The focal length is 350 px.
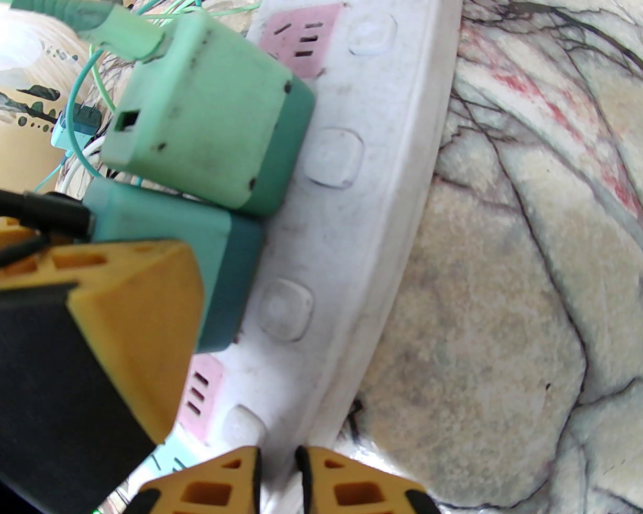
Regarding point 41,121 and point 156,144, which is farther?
point 41,121

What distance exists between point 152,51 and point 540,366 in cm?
13.1

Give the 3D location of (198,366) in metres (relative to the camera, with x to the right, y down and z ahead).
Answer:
(-0.040, 0.037, 0.108)

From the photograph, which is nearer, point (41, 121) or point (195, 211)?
point (195, 211)

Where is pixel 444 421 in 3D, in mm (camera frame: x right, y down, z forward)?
(39, 50, 94)

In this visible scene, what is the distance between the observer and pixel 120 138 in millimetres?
67

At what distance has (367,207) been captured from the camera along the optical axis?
0.08 metres

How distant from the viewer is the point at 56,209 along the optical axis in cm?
6.2

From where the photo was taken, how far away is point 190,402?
0.11 meters

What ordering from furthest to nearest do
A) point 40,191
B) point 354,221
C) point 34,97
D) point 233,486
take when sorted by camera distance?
point 40,191, point 34,97, point 354,221, point 233,486

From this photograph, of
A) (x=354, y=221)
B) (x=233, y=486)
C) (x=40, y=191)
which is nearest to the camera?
(x=233, y=486)

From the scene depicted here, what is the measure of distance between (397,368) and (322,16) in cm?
11.7

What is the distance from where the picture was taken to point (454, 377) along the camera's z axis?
95 millimetres

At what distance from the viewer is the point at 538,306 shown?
8.4 centimetres

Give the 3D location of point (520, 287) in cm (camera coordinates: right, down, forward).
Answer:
(5.7, 0.8, 8.8)

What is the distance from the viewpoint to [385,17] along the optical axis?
8.5cm

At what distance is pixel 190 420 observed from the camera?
0.355 ft

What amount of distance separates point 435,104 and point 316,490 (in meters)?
0.10

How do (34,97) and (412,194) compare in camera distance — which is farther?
(34,97)

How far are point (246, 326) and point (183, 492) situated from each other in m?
0.05

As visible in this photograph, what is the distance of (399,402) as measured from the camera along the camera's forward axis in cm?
10.2

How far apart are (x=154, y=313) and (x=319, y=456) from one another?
5.5 centimetres

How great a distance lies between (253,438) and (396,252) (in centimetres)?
6.8
